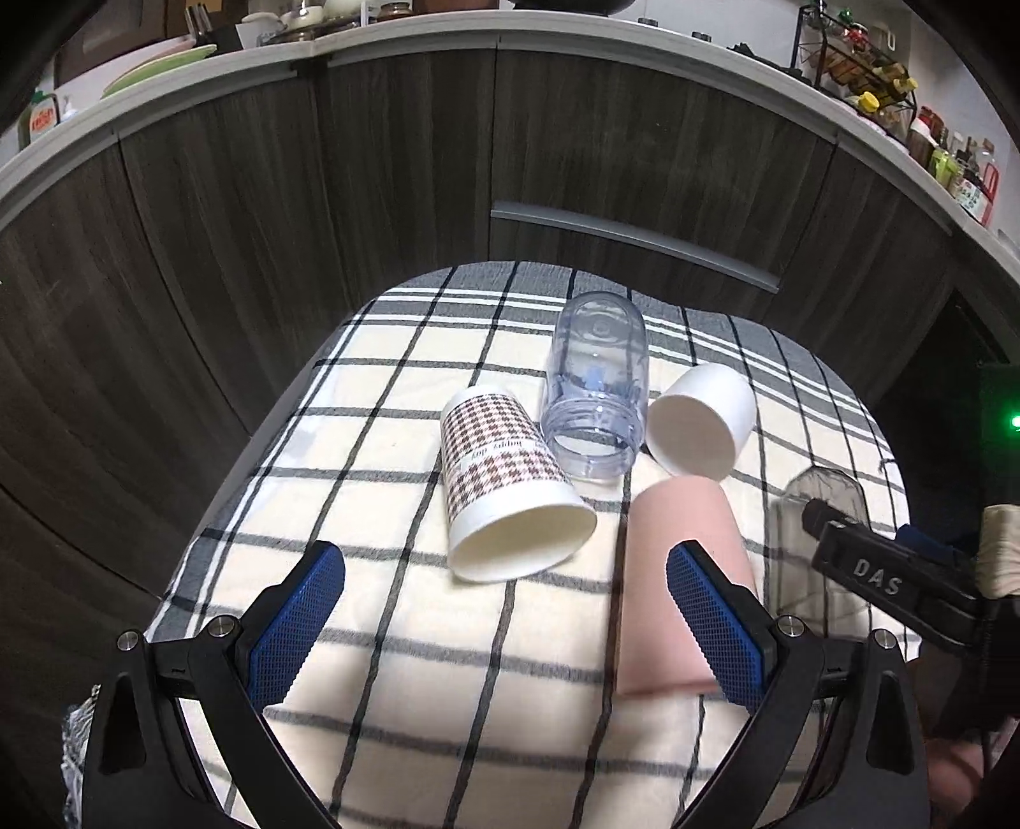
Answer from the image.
Drawing a vertical line through the houndstooth paper cup located at (510, 491), how many of the pink cup located at (669, 526) and the houndstooth paper cup located at (510, 491) lie strictly to its left in the picture: none or one?
A: none
B: one
A: none
In a pixel editor, which arrow, left or right, would you hold to drag a marker placed on the pink cup located at (669, 526) over to the houndstooth paper cup located at (510, 491)?
A: left
B: right
A: left
